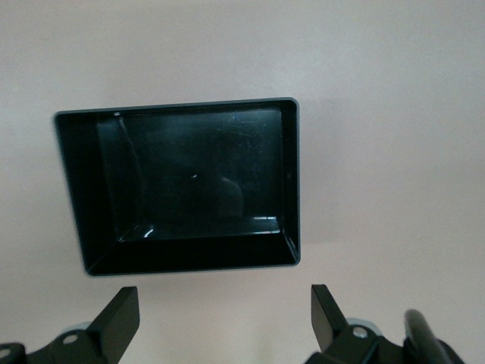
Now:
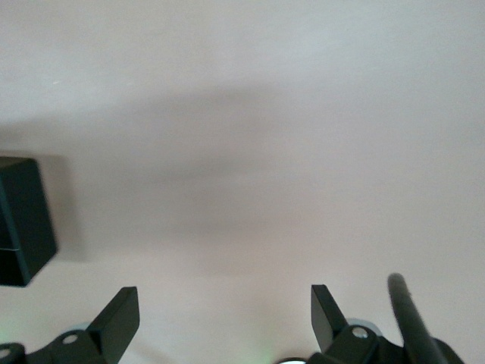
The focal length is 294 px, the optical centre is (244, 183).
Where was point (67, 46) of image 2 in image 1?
out of view
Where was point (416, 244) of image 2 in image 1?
[330, 265]
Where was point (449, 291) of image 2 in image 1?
[367, 315]
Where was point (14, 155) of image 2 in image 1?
out of view
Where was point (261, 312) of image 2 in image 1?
[173, 348]
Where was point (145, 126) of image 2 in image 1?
[33, 136]
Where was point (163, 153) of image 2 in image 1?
[54, 167]
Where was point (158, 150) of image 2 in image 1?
[49, 163]
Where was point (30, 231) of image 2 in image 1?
out of view
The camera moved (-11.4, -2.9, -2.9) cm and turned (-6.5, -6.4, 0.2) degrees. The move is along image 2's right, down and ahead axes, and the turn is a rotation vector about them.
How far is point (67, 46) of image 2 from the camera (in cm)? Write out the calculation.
In image 1: out of view, so can't triangulate
Depth by eye ≈ 50.1 cm
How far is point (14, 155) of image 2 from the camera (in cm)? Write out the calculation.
In image 1: out of view, so can't triangulate
Depth by eye ≈ 58.7 cm
